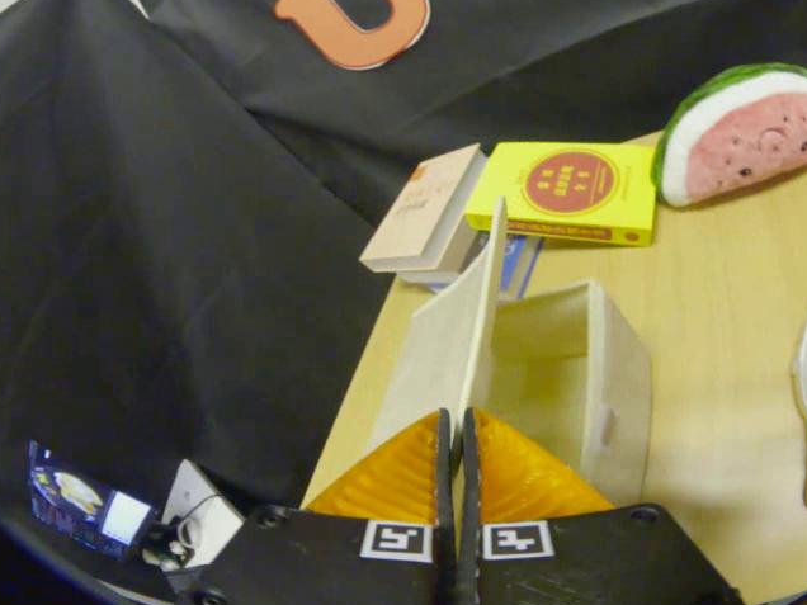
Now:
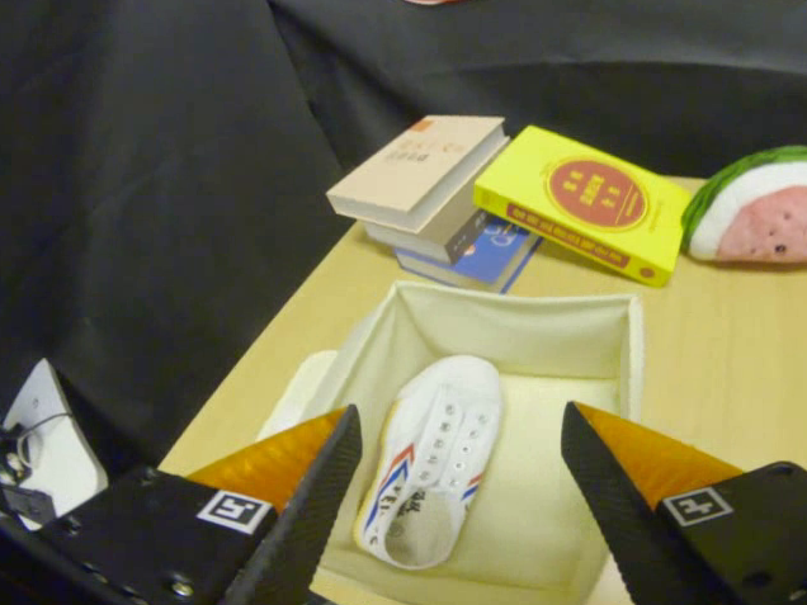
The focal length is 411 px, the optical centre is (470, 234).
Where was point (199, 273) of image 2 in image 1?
[292, 350]
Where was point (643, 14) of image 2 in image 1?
[552, 2]
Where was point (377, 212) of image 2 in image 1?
[399, 262]
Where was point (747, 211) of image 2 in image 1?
[697, 150]
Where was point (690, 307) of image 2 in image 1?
[682, 254]
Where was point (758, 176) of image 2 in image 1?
[696, 115]
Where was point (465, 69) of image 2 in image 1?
[433, 110]
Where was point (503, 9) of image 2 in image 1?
[438, 46]
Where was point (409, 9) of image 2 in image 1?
[364, 76]
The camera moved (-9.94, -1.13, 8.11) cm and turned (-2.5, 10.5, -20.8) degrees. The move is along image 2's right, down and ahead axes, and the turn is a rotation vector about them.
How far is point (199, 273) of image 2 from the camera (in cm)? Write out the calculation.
In image 1: (292, 350)
Lens distortion: too large to triangulate
Estimated depth ≈ 78.0 cm
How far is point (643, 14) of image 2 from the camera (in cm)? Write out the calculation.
In image 1: (552, 2)
Lens distortion: too large to triangulate
Estimated depth ≈ 55.5 cm
